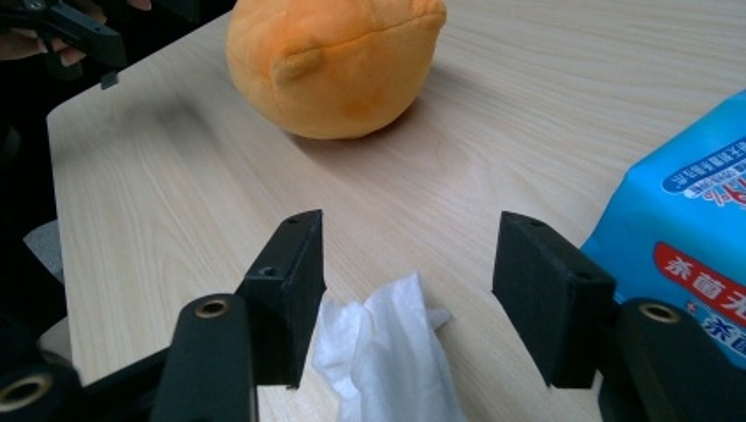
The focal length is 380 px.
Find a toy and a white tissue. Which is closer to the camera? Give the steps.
Toy: pixel (329, 57), depth ≈ 20.1 cm
White tissue: pixel (379, 357), depth ≈ 13.9 cm
Comparison: 13.9 < 20.1
Closer: white tissue
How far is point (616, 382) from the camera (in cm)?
6.4
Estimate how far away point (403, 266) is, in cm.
19.6
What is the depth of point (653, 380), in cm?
5.2
